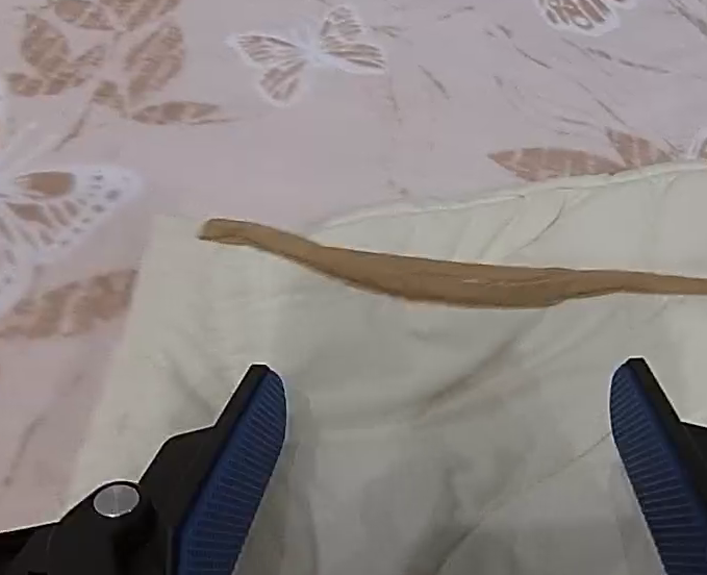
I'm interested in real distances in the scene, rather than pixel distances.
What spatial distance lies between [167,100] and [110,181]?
4.5 cm

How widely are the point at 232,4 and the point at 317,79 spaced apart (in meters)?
0.065

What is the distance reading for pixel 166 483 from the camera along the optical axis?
0.087 m

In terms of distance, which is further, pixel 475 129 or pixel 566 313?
pixel 475 129

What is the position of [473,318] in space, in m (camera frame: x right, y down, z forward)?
(0.034, 0.009, 0.182)

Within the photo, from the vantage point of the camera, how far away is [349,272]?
19.1 cm

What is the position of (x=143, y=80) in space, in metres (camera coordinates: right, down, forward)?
(-0.091, -0.084, 0.251)

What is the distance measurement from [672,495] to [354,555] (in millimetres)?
88

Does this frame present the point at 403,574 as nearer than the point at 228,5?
Yes

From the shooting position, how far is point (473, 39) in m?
0.282

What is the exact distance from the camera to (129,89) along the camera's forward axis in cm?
24.8

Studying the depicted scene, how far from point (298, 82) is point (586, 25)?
15.7 cm

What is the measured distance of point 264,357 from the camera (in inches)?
6.97

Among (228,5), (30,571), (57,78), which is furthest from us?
(228,5)

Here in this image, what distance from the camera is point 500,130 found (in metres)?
0.254

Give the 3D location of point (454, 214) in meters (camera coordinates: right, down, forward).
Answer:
(0.033, -0.024, 0.207)

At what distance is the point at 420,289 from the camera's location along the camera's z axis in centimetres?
18.7

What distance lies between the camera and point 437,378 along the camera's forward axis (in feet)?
0.571

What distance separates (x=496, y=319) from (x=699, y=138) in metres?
0.163

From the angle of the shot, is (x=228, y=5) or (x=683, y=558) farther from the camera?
(x=228, y=5)

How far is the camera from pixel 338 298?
18.6 centimetres

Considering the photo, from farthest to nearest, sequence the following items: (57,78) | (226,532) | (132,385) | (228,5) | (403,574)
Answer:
(228,5), (57,78), (132,385), (403,574), (226,532)

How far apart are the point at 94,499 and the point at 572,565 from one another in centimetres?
12.1
